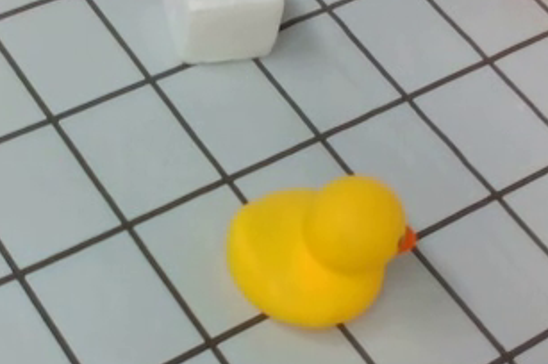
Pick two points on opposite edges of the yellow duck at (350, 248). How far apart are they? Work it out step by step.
True size ~ 6.1 cm
Edges: (232, 274), (415, 234)
Apparent size = sqrt((415 - 232)**2 + (274 - 234)**2) = 187 px
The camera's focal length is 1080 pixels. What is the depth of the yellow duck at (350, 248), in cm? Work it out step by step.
Depth = focal length * true size / apparent size = 1080 * 6.1 / 187 = 35.2 cm
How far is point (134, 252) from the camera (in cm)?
35.0
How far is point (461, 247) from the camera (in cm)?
37.1
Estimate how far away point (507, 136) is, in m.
0.40
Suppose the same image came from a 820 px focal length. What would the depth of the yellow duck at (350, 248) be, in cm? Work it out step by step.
Depth = focal length * true size / apparent size = 820 * 6.1 / 187 = 26.7 cm
